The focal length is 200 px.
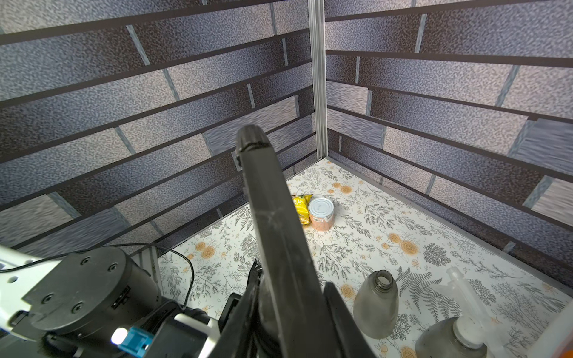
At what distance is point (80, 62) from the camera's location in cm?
39.8

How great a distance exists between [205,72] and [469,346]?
2.332 feet

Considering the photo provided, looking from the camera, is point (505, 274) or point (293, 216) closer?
point (293, 216)

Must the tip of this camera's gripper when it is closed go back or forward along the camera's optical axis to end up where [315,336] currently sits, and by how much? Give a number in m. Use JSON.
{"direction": "back", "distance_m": 0.040}

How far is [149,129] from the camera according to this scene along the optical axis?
0.512 m

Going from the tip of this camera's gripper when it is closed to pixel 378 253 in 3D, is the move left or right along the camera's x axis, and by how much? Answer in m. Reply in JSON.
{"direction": "right", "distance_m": 0.236}

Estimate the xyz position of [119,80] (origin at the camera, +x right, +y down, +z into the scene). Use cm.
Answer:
(-37.5, -20.5, 44.2)

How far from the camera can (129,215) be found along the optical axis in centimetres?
57.2

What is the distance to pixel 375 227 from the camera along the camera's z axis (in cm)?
58.9

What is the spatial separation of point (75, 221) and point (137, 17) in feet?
1.565

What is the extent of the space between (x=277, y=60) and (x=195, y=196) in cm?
49.1

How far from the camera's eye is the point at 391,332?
39.5 cm

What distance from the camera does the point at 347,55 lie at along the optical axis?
639 millimetres

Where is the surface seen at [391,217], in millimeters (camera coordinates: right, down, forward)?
(309, 104, 608)

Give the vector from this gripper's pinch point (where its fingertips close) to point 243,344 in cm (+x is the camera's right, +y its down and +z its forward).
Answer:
(-1.5, -0.1, -3.0)

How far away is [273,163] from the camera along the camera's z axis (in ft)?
0.255

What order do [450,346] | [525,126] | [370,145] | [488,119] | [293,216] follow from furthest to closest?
[370,145] > [488,119] > [525,126] > [450,346] > [293,216]

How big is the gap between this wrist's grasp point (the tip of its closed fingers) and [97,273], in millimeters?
156

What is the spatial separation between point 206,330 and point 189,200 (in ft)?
1.993

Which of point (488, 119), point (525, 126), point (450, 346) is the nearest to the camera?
point (450, 346)

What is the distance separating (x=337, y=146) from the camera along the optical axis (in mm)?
857

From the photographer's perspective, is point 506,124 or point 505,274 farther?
point 505,274

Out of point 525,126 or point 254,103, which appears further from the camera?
point 254,103

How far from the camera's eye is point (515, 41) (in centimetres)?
36.1

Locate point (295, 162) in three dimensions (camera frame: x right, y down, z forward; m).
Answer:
(0.030, -0.076, 0.883)

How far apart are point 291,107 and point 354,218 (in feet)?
1.421

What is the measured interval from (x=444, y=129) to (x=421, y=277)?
1.139ft
